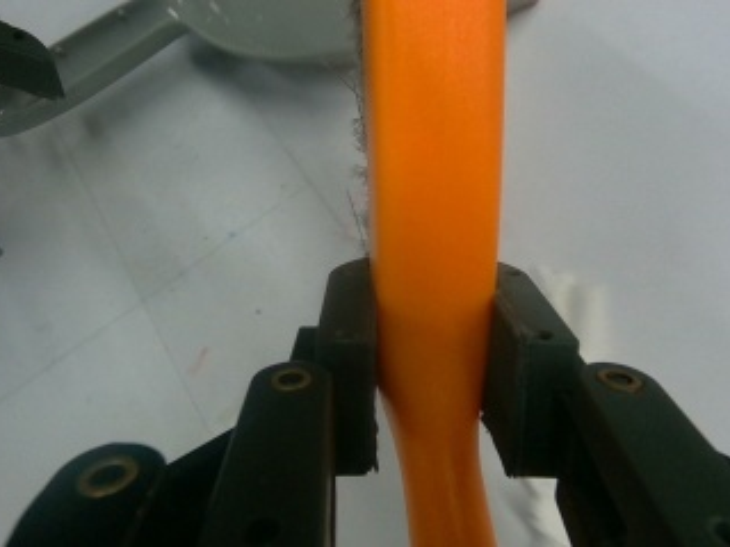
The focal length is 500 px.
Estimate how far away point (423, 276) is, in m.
0.086
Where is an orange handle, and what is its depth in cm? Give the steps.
Pixel: (434, 229)
Edge pixels: (372, 273), (496, 273)
Apparent size = 496 - 372 = 124 px
Actual size ≈ 2.2 cm
Depth = focal length × actual size / apparent size = 500 × 2.2 / 124 = 8.9 cm
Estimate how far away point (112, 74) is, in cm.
21.8
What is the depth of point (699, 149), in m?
0.195
